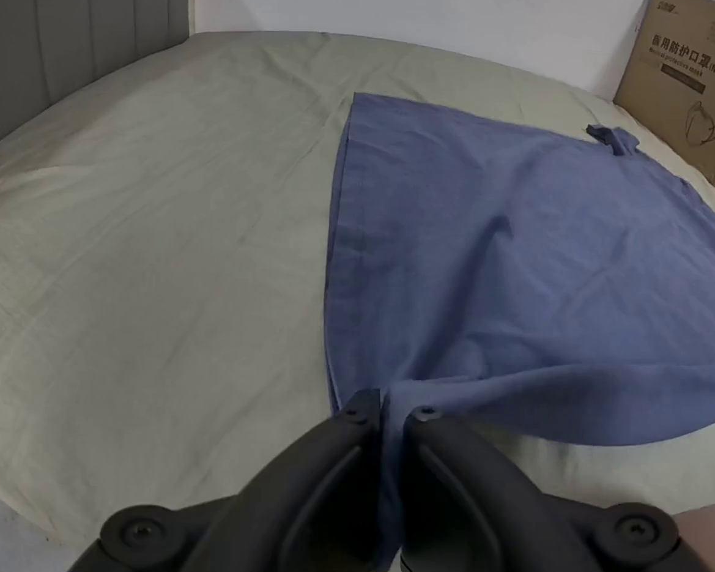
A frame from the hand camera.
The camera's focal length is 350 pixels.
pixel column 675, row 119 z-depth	0.637 m
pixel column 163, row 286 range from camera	0.203 m
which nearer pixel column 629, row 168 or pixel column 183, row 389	pixel column 183, row 389
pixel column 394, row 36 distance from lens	0.880 m
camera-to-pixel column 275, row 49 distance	0.654 m
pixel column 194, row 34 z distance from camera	0.845 m
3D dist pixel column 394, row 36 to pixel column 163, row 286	1.047 m
